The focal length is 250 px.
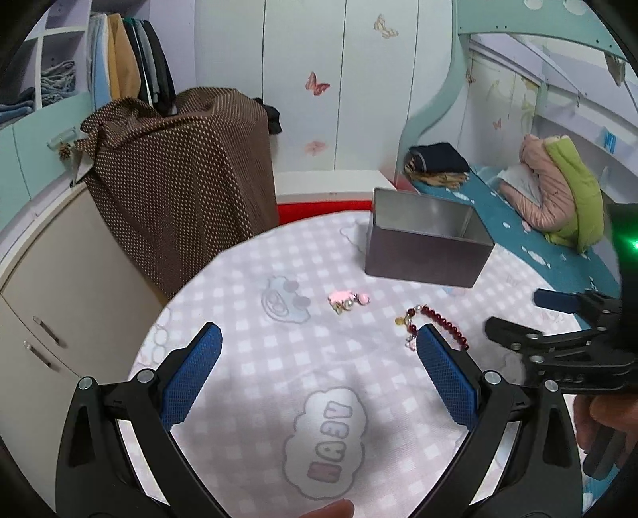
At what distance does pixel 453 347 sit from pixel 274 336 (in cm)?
17.5

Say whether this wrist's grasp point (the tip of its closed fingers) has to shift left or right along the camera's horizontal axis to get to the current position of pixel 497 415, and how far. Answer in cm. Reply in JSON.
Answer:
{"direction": "right", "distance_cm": 5.2}

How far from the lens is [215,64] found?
0.86 meters

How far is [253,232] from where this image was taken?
657 millimetres

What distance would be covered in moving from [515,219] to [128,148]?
1.61 metres

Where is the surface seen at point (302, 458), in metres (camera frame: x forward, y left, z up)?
(0.134, 0.012, -0.149)

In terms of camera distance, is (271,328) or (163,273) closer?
(271,328)

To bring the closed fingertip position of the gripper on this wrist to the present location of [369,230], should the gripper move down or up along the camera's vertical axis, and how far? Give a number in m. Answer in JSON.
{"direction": "up", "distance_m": 0.066}

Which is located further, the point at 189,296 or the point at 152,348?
the point at 189,296

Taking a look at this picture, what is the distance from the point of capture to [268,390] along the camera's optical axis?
0.18 m

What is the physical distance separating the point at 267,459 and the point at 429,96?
157.1cm

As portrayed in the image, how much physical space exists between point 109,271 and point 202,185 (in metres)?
0.46

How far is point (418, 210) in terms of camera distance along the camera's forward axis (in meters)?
0.31

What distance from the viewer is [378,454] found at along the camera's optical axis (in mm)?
135

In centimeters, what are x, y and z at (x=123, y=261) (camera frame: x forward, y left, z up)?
(65.6, 68.6, -1.9)

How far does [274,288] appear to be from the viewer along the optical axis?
26.4cm

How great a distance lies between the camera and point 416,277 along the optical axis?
0.27m

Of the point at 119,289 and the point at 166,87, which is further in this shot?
the point at 166,87

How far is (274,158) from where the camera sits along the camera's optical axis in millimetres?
1270

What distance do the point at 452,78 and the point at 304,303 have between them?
4.966 feet

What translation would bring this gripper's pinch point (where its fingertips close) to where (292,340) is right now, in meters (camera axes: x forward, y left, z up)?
(0.086, 0.025, -0.043)

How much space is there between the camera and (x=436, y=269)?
25.5 cm

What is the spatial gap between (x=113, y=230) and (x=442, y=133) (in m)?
1.69

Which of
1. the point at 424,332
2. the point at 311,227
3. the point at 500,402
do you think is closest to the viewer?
the point at 500,402

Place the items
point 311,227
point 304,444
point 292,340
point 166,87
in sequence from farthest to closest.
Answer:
point 166,87 > point 311,227 > point 292,340 > point 304,444

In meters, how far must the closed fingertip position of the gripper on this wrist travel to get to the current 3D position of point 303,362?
0.09

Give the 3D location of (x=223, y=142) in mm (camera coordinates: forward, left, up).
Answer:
(515, 232, 277)
